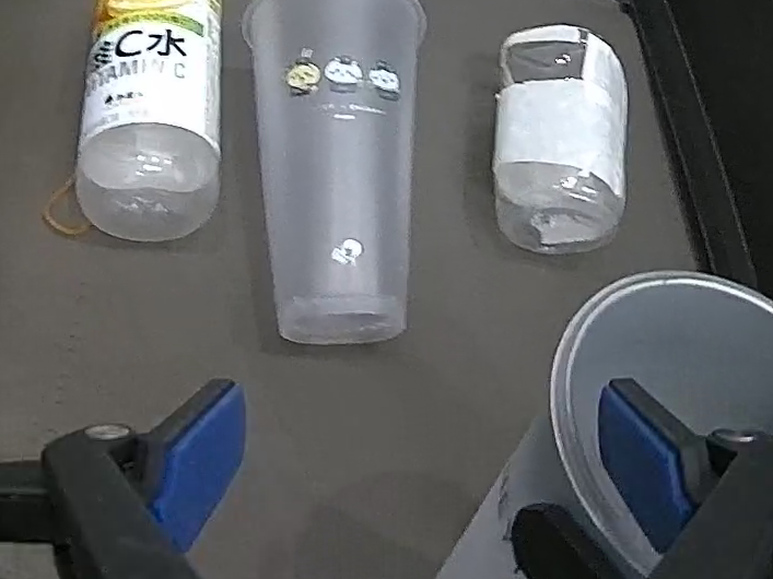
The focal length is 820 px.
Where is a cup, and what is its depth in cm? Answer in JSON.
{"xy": [332, 42], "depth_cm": 33.6}
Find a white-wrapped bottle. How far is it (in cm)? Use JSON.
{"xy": [150, 110], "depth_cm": 30.5}
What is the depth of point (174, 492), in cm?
10.0
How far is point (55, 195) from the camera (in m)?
0.32
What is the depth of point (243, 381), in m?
0.32
